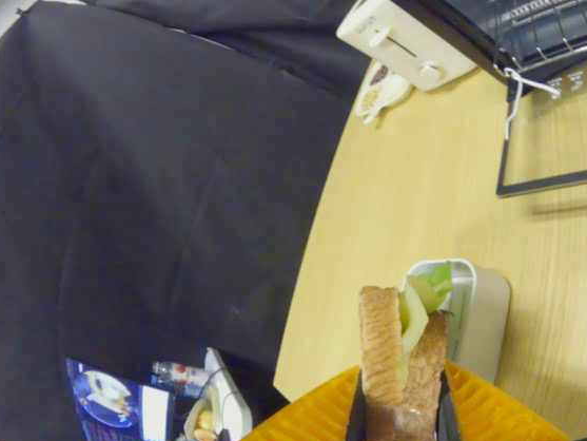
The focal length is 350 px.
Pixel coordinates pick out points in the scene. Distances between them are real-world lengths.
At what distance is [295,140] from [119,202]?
1.705ft

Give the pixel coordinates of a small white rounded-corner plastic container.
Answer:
(483, 312)

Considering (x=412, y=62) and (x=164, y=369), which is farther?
(x=164, y=369)

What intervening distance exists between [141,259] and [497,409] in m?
0.939

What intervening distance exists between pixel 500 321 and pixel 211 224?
0.814 meters

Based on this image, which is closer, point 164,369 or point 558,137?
point 558,137

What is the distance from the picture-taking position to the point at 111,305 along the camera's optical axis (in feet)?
2.850

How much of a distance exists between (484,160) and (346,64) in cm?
68.1

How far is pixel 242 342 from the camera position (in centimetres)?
96.3

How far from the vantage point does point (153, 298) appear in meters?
0.898

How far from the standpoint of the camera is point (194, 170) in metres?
0.887

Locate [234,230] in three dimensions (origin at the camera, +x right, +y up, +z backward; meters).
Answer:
(-0.162, -0.029, -0.931)

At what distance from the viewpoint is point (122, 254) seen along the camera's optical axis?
0.869 m

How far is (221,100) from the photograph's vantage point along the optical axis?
87.3 centimetres

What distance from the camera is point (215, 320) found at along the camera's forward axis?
0.944 meters

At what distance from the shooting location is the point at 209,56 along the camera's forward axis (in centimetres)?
84.6

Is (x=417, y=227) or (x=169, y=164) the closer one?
(x=417, y=227)

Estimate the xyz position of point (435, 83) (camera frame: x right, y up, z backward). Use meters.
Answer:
(0.155, 0.191, -0.356)
